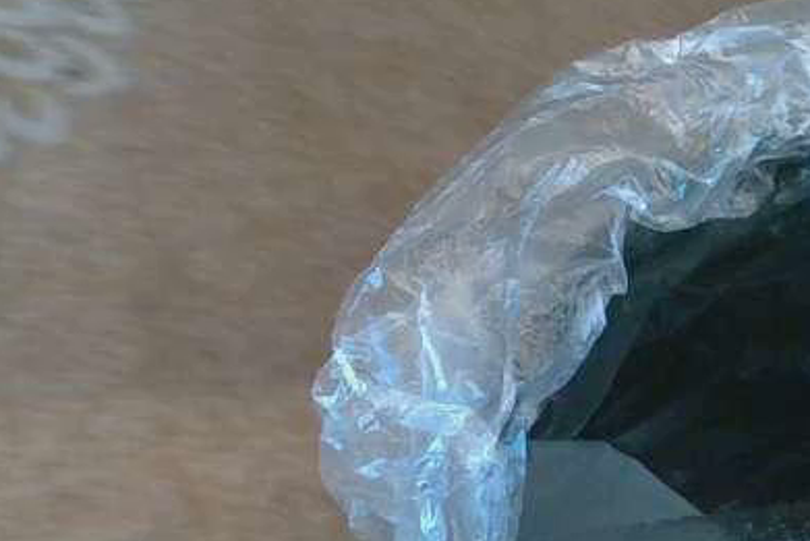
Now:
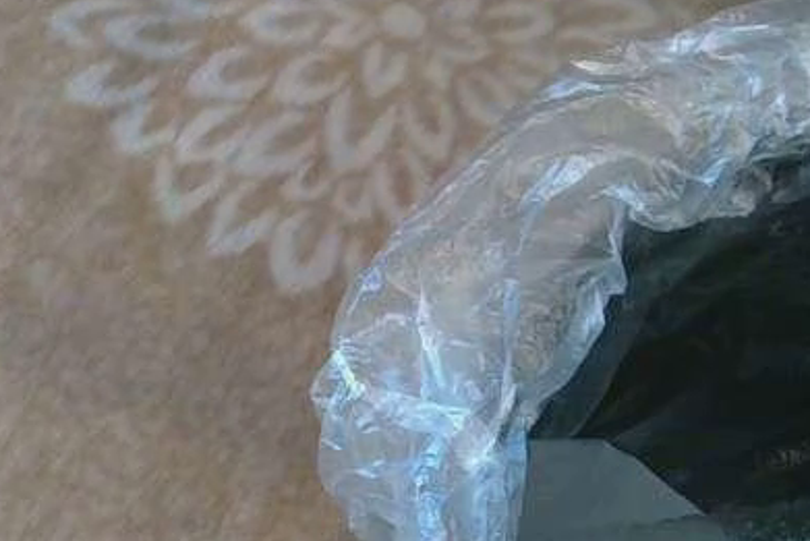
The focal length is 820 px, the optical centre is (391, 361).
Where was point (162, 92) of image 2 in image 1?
out of view
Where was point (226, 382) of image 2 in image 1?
out of view
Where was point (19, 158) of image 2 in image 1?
out of view
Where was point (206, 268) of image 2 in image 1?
out of view
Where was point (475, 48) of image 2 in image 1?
out of view
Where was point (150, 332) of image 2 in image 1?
out of view
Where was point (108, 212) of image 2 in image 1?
out of view
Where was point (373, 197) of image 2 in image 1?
out of view
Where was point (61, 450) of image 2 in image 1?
out of view
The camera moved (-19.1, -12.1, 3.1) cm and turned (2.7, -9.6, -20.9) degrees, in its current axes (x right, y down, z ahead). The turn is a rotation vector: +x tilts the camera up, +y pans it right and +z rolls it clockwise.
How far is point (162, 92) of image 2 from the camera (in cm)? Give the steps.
Match in image 1: out of view, so can't triangulate
Depth by eye ≈ 52.1 cm
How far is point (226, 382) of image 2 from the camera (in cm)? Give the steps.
Match in image 1: out of view, so can't triangulate
Depth by eye ≈ 46.8 cm
